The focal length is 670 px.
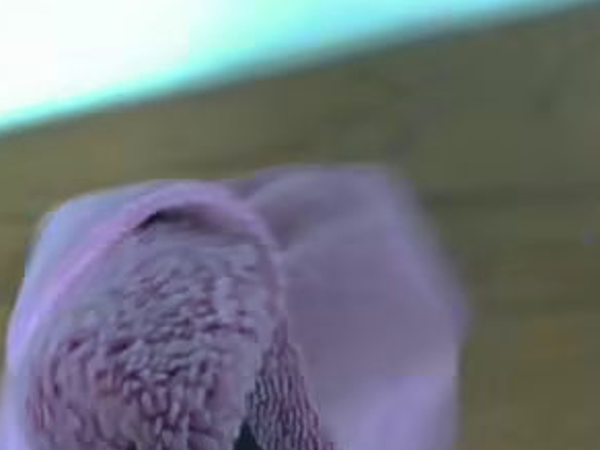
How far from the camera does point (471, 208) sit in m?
0.35

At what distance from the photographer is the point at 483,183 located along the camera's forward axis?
1.165 feet

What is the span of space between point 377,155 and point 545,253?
9.3 cm

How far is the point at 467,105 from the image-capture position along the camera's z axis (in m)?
0.37

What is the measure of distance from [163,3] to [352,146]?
12.3 centimetres

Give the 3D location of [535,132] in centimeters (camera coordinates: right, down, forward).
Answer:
(11.8, -4.8, 36.5)

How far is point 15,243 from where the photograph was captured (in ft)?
1.13

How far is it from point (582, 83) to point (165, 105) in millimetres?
222

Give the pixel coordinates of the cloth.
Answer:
(190,354)

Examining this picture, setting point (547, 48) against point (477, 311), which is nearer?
point (477, 311)

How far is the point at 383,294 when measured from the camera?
328mm

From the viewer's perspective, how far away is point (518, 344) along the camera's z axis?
0.33 metres

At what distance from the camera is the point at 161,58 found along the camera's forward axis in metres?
0.36

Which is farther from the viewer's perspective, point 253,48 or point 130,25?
point 253,48

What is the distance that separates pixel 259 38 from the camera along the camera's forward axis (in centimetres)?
36.3

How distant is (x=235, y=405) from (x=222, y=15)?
0.964ft

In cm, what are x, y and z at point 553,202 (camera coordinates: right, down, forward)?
(12.2, -1.1, 35.2)

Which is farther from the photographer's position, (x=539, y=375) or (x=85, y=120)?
(x=85, y=120)
